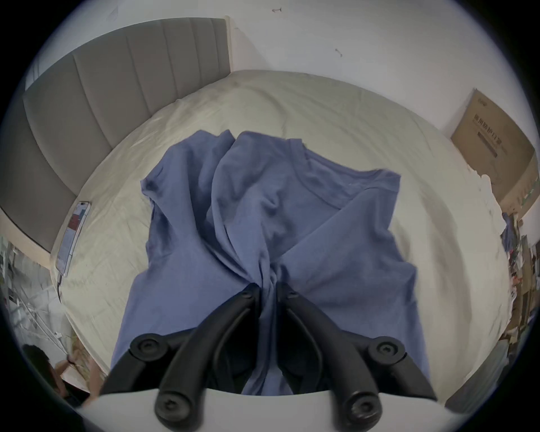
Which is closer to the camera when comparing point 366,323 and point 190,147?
point 366,323

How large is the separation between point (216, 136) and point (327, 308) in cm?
27.9

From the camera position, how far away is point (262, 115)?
0.282 metres

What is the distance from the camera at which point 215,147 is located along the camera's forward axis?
20.8cm

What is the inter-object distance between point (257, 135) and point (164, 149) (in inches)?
6.80

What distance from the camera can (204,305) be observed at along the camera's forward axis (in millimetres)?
122

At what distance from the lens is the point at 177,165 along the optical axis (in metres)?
0.185

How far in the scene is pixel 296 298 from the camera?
8.3 cm

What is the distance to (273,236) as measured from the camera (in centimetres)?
14.4

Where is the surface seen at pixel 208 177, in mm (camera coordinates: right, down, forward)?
(-75, -47, 182)

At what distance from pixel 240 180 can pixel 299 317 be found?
5.91 inches

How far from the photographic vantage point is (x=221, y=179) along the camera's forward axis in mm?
169

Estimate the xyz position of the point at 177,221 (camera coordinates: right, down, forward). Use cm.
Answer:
(-9.8, 0.5, 15.1)

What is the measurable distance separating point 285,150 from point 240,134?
0.072 metres

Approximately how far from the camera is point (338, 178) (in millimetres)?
192

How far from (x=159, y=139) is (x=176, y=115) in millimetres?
116

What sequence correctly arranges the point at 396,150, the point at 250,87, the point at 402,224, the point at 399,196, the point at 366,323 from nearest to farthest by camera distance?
the point at 366,323 → the point at 402,224 → the point at 399,196 → the point at 396,150 → the point at 250,87

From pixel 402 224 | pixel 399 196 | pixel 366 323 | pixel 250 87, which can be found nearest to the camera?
pixel 366 323

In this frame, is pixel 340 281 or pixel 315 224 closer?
pixel 340 281

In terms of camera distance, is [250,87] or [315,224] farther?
[250,87]

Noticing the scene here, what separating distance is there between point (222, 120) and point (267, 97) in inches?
6.44

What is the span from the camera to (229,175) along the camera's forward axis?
0.175 metres

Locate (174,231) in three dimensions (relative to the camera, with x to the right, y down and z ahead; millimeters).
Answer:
(-101, 15, 151)
